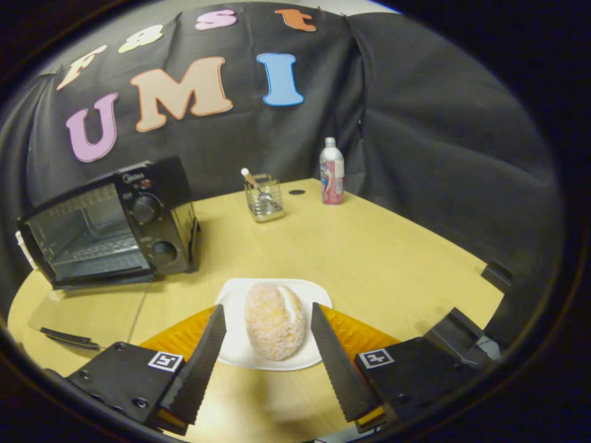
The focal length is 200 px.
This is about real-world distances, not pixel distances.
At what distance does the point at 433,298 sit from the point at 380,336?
7.57 inches

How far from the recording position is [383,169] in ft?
2.626

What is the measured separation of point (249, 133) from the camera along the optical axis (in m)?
0.643

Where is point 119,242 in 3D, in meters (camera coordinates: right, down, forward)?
(-0.374, 0.048, 0.307)

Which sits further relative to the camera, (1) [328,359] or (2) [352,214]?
(2) [352,214]

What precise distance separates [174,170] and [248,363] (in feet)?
1.082

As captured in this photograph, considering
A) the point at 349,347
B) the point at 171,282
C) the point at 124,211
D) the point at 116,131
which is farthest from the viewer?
the point at 116,131

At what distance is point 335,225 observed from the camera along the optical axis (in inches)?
16.83

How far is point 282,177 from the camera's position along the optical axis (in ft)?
2.506

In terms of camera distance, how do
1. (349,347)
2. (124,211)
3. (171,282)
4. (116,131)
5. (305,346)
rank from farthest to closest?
(116,131), (171,282), (124,211), (305,346), (349,347)

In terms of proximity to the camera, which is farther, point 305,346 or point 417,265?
point 417,265

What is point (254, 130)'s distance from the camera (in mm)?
645

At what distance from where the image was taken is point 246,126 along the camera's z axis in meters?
0.627

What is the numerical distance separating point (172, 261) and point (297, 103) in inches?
28.83

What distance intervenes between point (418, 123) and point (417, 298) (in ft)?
2.283

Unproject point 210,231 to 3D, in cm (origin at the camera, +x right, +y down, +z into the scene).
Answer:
(-19.1, 2.4, 42.8)

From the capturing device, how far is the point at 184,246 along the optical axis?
0.865 feet

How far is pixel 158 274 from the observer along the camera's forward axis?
0.835 ft

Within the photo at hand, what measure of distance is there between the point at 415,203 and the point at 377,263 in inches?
21.85

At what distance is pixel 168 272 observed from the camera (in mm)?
259

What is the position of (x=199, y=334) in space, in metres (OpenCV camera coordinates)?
(-0.053, 0.074, 0.088)

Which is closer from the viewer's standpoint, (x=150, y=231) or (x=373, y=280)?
(x=150, y=231)

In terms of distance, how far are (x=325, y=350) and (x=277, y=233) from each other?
12.69 inches
